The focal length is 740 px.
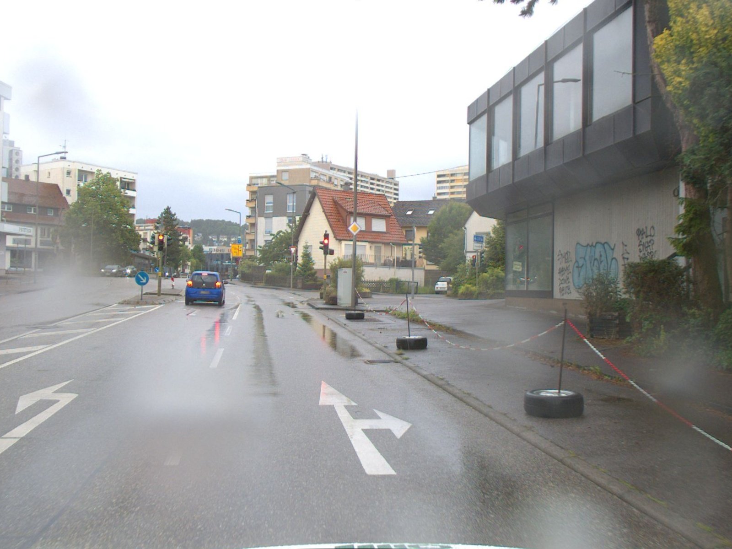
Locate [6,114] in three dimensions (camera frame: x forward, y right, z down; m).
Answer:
(61.07, -30.02, -12.73)

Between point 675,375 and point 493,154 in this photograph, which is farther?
point 493,154

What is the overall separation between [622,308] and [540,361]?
4.10 meters

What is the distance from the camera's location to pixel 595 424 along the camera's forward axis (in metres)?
7.18

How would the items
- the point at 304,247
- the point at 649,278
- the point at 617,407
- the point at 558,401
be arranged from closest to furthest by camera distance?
the point at 558,401 < the point at 617,407 < the point at 649,278 < the point at 304,247

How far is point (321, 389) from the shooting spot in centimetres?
931

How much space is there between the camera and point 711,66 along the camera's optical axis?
912cm

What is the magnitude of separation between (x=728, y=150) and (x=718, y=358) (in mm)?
3321

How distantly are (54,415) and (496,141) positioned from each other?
66.7ft

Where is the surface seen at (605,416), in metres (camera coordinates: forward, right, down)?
(7.60, 2.45, 1.38)

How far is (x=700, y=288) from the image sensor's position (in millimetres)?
12986

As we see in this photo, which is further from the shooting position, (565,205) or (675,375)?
(565,205)

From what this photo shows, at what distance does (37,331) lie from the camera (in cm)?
1639

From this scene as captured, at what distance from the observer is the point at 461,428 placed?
7214 millimetres

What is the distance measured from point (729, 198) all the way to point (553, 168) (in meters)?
8.29

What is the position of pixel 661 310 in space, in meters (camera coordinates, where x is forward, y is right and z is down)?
(12.78, 5.08, 0.60)

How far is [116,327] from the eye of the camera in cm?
1813

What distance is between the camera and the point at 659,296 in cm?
1305

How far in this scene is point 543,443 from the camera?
6578 millimetres

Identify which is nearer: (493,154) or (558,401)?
(558,401)

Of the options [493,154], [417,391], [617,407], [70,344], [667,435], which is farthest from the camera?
[493,154]

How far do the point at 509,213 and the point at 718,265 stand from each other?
14655 millimetres

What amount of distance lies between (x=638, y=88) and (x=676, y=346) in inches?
237
